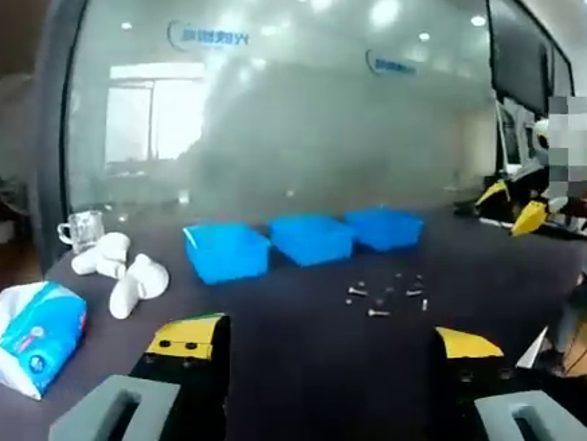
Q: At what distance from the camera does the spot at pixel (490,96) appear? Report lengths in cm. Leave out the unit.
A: 116.0
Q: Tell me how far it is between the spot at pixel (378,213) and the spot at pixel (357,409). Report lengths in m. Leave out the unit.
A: 0.558
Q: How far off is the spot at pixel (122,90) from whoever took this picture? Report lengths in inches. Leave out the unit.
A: 23.3
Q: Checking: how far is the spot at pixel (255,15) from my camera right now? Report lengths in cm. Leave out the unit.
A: 66.6
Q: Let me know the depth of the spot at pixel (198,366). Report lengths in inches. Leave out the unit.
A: 3.1
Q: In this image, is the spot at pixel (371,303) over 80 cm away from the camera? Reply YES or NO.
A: NO
